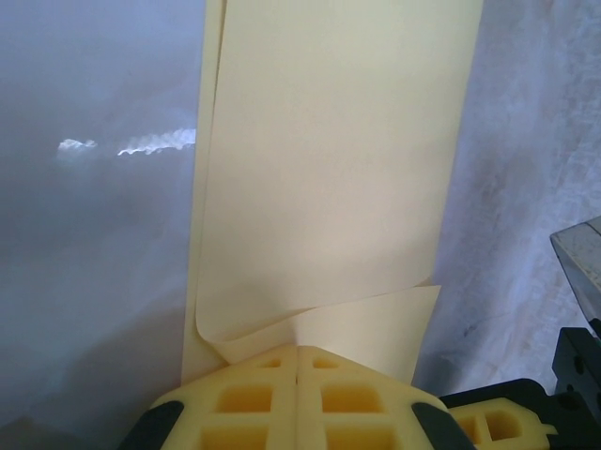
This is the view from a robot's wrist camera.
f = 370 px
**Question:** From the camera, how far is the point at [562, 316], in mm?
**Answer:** 330 mm

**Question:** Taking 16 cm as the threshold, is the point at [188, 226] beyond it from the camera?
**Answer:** no

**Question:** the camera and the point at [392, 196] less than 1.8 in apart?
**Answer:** no

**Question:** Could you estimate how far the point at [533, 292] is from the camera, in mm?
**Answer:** 246 mm

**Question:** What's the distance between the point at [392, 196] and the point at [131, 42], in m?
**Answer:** 0.08 m

